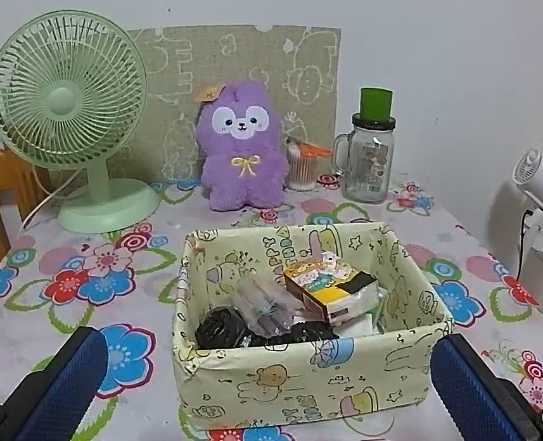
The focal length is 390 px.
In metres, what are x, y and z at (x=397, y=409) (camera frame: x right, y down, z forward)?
(0.106, 0.159, 0.289)

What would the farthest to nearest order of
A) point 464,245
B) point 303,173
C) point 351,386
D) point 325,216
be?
point 303,173
point 325,216
point 464,245
point 351,386

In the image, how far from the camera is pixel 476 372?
8.3 centimetres

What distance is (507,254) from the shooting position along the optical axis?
95.1 centimetres

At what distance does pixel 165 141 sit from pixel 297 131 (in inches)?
9.58

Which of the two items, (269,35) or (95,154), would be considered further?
(269,35)

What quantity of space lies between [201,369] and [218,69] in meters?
0.547

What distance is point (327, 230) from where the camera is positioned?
36.5cm

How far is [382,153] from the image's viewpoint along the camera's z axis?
601 millimetres

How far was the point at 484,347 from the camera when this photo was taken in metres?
0.344

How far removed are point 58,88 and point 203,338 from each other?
33.9 cm

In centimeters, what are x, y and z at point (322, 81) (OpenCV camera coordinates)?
(9.4, -25.2, 67.4)

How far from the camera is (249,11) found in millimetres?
597

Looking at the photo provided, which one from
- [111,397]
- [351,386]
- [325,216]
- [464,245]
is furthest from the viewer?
[325,216]

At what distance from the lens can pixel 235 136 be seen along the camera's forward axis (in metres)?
0.588

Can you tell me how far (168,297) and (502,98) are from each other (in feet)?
2.614

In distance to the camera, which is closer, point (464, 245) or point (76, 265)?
point (76, 265)

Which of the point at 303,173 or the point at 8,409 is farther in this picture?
the point at 303,173

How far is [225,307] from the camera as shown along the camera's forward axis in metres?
0.289

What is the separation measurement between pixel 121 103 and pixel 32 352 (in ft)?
1.017

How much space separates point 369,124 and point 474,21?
0.380 metres

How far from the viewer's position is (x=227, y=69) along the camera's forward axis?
0.639 metres

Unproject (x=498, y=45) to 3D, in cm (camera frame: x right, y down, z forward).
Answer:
(49.2, -37.7, 67.8)
